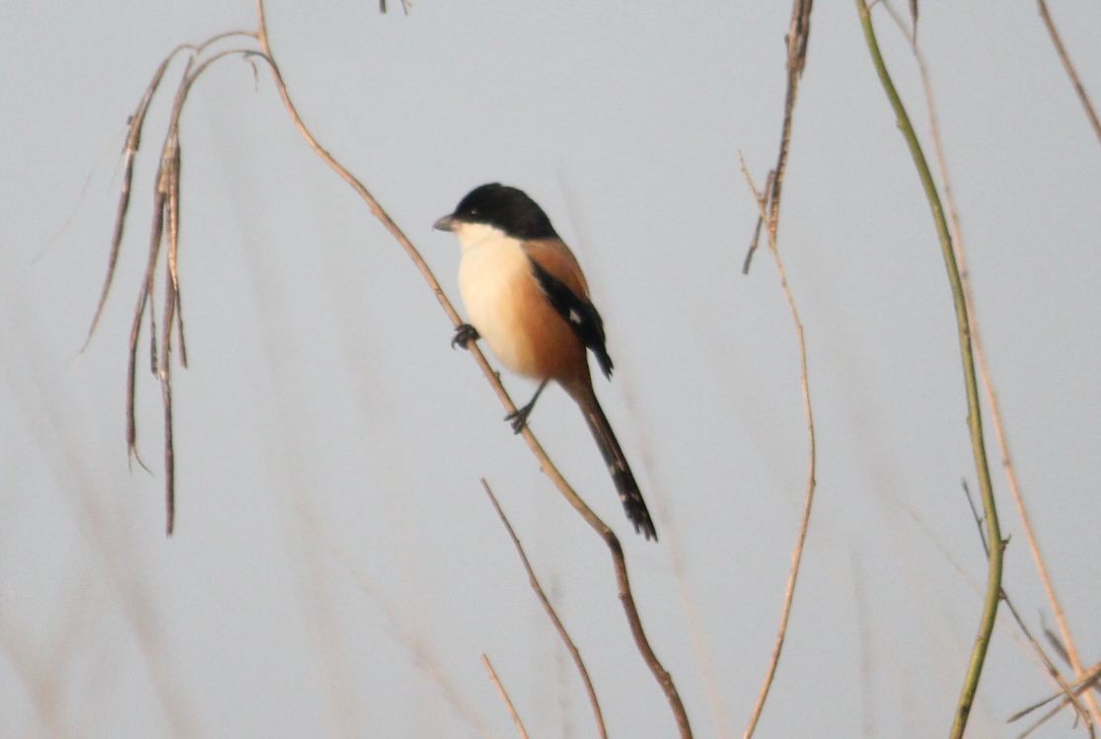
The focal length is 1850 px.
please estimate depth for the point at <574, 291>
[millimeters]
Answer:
1092mm, roughly.
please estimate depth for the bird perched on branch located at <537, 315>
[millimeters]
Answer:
1079mm, roughly.
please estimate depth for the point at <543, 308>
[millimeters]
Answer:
1082mm, roughly.
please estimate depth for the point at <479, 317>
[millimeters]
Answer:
1074mm, roughly.
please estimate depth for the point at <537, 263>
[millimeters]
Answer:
1091mm, roughly.
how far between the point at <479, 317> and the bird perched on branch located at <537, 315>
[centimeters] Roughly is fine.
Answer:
Close to 3cm.
